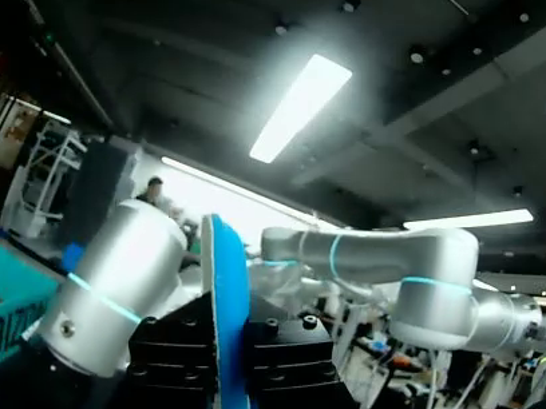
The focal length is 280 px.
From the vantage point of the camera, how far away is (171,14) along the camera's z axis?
6.580ft

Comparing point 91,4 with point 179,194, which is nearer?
point 91,4

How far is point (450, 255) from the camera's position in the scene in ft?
1.167

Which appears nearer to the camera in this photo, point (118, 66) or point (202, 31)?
point (202, 31)

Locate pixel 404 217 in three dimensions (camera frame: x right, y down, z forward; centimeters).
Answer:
(239.9, 24.3, 474.2)

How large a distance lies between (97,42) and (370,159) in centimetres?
363.3

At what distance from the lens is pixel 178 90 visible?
3.234 m

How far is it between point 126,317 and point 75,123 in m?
4.626

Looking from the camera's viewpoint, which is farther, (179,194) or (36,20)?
(179,194)

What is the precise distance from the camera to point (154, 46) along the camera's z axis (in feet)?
8.153

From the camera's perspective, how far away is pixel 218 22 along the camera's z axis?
2020 mm

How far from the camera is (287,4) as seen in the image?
1.699 metres

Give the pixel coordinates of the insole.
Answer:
(225, 373)

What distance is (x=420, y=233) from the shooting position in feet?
1.299

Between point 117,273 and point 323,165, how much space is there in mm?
3486

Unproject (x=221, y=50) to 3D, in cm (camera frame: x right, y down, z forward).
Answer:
(-44.7, -146.3, 236.5)

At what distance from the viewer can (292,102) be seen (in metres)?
1.952

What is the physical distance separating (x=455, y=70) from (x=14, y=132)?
5.290 metres
